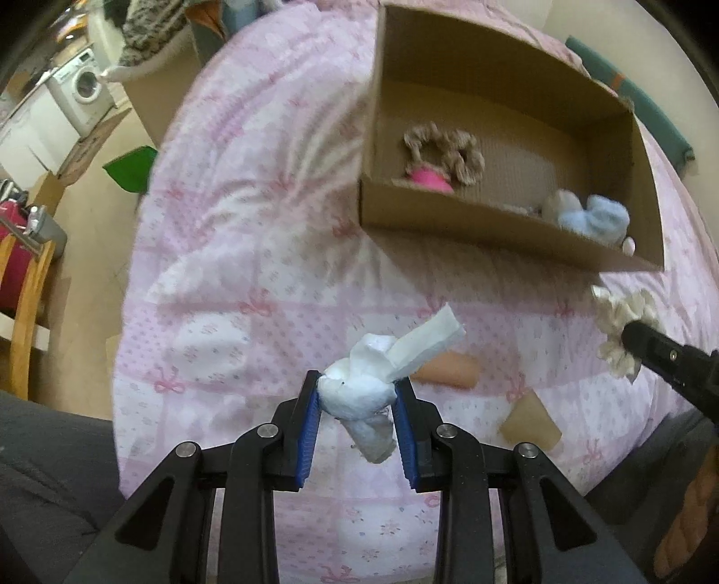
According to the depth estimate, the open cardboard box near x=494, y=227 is 16 cm from the camera.
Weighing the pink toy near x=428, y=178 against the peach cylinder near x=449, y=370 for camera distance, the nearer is the peach cylinder.
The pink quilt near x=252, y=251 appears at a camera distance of 19 cm.
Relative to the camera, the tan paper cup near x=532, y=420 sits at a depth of 15 cm.
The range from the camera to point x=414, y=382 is 18 cm.
